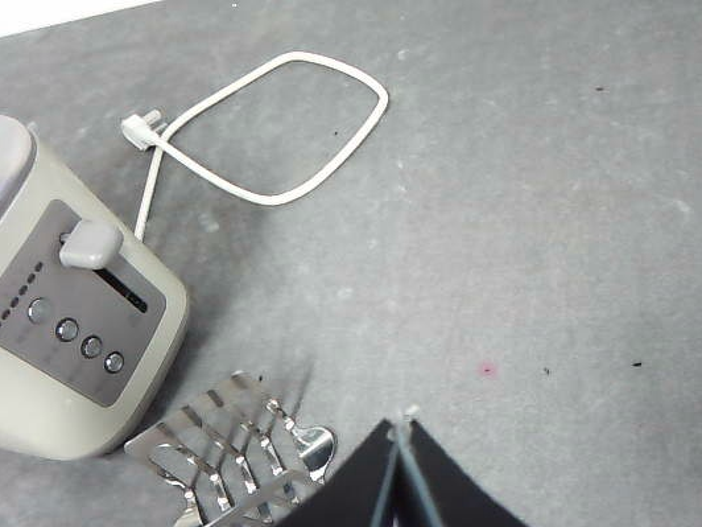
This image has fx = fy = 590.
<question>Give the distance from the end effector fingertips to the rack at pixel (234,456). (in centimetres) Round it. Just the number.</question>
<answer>28</answer>
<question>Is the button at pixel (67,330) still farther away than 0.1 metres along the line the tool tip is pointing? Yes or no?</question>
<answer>yes</answer>
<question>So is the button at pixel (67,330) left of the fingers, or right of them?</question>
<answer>left</answer>
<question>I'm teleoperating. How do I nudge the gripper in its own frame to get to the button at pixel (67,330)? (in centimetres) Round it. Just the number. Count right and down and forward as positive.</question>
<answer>-19, 6, 19</answer>
